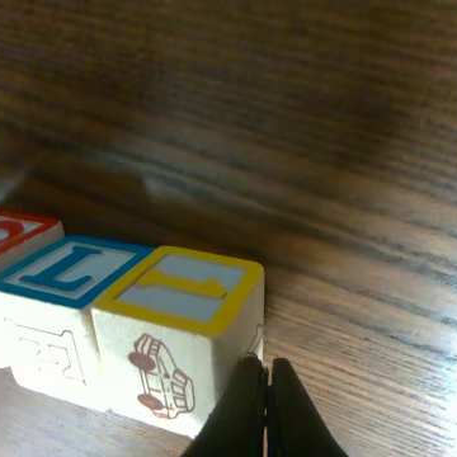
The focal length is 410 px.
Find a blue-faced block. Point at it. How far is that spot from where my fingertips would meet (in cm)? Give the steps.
Where the fingertips would meet: at (263, 378), depth: about 9.5 cm
Blue-faced block: at (43, 292), depth: about 9.4 cm
Forward = object depth - fingertip depth = 9.4 - 9.5 = -0.1 cm
Right of the fingertips: about -5.0 cm
Down from the fingertips: about -2.0 cm
Distance = sqrt(forward^2 + right^2 + down^2) = sqrt((-0.1)^2 + (-5.0)^2 + (-2.0)^2) = 5.4 cm
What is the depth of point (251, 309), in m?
0.095
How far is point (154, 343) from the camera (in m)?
0.084
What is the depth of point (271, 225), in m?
0.099
